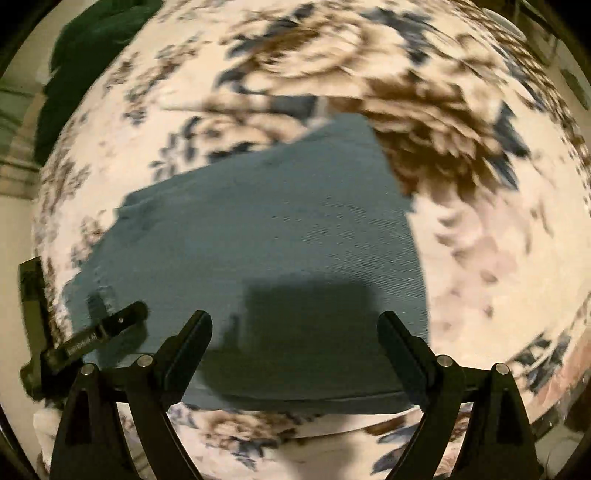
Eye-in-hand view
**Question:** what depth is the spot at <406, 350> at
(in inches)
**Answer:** 3.0 in

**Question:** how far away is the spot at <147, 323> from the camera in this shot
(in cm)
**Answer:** 17.5 cm

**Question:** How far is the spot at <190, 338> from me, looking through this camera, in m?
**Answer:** 0.084 m

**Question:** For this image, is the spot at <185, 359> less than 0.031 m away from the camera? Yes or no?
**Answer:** no

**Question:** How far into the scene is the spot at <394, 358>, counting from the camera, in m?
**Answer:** 0.084 m

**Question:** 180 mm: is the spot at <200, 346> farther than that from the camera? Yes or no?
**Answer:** no

